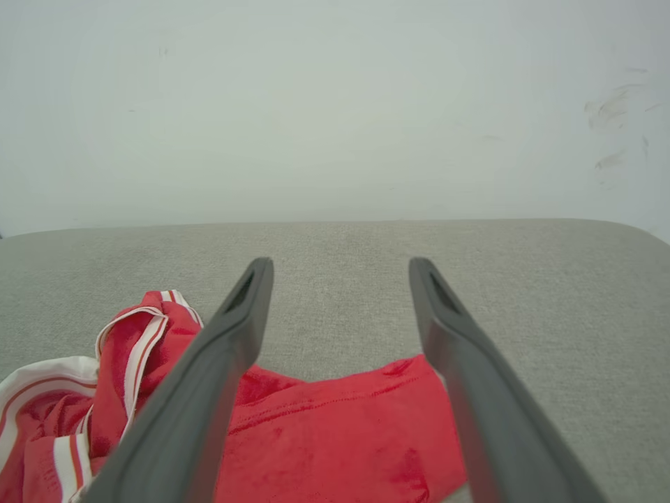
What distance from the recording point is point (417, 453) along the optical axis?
8.09 inches

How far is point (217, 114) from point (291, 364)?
1.672ft

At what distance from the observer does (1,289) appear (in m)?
0.432

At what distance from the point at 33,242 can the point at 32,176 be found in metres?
0.299

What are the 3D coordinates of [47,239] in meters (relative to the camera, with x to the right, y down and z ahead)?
(-0.487, -0.020, 0.565)

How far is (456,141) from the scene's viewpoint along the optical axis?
0.582m

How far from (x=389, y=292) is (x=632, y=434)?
0.682 feet

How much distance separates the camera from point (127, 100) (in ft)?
2.057

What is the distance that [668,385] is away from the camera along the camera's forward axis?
23.9 centimetres

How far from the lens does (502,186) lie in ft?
2.007

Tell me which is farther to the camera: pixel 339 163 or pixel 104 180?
pixel 104 180

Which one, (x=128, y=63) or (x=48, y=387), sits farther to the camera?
(x=128, y=63)

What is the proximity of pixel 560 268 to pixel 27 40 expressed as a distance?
3.064 ft

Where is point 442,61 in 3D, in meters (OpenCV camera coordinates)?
(0.167, -0.296, 0.522)

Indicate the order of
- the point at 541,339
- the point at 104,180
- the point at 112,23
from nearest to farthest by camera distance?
the point at 541,339 → the point at 112,23 → the point at 104,180

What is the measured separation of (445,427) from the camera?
219 millimetres

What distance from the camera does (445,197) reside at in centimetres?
63.8

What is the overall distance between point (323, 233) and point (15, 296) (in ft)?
1.299

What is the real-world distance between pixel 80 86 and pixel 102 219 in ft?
0.959

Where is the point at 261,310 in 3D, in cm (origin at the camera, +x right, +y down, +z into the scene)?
(-2.0, 1.6, 9.2)

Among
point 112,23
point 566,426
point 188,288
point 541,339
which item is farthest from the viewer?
point 112,23

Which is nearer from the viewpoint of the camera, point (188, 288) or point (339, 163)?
point (188, 288)

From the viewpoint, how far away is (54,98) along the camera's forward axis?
25.41 inches
